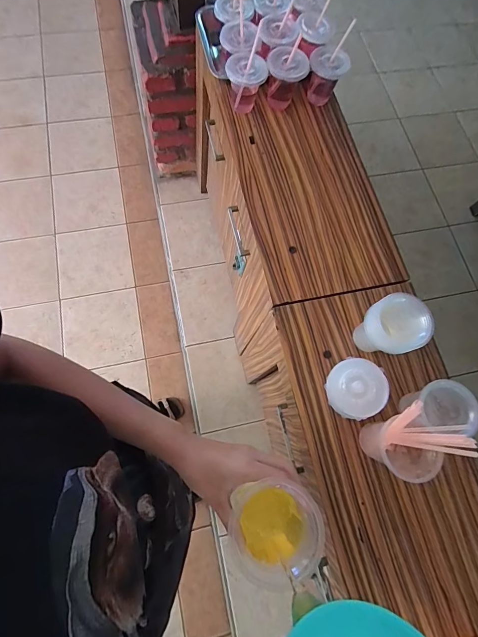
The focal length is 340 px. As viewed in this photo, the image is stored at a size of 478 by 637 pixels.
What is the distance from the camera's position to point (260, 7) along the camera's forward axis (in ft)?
2.432

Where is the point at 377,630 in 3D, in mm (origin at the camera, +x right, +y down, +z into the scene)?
(90, 202, 238)

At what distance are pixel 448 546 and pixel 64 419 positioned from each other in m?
0.646

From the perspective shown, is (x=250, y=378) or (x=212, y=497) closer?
(x=212, y=497)

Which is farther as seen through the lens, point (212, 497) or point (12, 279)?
point (12, 279)

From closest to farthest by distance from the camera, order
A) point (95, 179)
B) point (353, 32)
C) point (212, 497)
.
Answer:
1. point (212, 497)
2. point (95, 179)
3. point (353, 32)

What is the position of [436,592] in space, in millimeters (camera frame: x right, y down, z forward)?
(308, 428, 575)

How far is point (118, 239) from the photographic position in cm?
139.1

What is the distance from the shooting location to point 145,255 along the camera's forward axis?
138.3 centimetres

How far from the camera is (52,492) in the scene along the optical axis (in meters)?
0.217

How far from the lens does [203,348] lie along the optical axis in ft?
4.010

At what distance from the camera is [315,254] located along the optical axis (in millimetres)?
708

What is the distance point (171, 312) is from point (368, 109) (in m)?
1.267

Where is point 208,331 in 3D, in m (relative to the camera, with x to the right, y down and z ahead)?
(-0.112, 0.045, 1.232)

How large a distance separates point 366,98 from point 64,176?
139.0cm

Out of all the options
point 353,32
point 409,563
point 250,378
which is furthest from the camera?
point 353,32

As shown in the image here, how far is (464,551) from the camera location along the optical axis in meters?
0.589

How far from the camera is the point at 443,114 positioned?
160.4cm

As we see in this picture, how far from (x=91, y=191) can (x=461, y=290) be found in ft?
5.059

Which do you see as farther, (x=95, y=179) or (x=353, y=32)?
(x=353, y=32)

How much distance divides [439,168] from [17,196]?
5.940ft

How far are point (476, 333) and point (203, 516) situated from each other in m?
1.191

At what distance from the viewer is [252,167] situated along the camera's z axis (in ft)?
2.463
